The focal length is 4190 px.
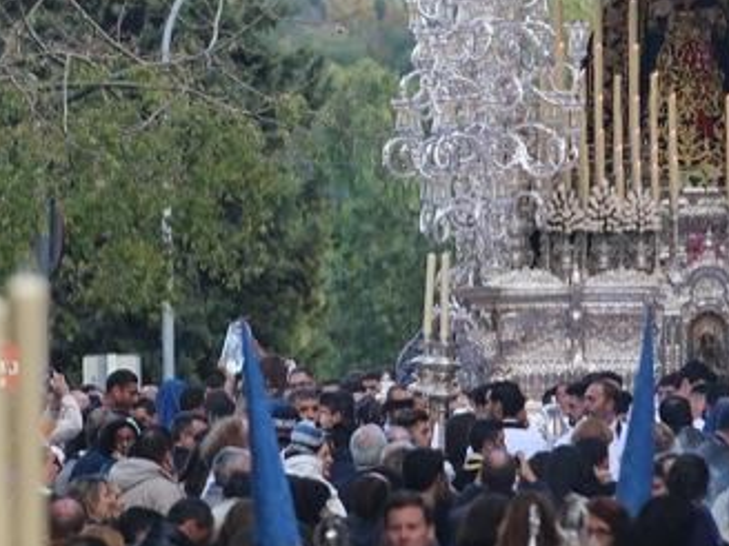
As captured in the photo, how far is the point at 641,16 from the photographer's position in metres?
45.5

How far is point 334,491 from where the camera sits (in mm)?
18502

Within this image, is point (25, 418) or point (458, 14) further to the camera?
point (458, 14)

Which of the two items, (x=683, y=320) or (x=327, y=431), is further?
(x=683, y=320)

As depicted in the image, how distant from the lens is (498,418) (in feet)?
83.8

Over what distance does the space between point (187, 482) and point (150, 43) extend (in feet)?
127

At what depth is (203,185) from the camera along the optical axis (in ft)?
121

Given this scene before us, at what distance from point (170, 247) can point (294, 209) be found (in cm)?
2079

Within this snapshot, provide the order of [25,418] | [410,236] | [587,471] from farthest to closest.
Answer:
[410,236], [587,471], [25,418]

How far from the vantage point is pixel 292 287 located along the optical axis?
2388 inches

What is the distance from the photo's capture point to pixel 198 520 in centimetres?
1459

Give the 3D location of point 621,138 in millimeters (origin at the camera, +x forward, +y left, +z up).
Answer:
(44221, -2707, 1418)

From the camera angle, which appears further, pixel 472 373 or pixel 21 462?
pixel 472 373

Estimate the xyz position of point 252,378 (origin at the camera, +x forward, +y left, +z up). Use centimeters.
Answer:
(1443, 39, -36)

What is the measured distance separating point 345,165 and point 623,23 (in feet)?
111

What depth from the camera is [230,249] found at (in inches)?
1552

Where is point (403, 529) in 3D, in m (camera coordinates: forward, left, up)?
(13.95, -0.13, -0.85)

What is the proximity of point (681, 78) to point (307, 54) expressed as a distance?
18116 millimetres

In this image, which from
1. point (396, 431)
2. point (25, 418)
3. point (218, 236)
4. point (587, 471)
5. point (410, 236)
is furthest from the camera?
point (410, 236)

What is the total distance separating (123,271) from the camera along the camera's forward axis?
37.9m

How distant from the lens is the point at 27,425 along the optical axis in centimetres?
422

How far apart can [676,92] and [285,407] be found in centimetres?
1908

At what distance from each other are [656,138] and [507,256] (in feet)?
8.39
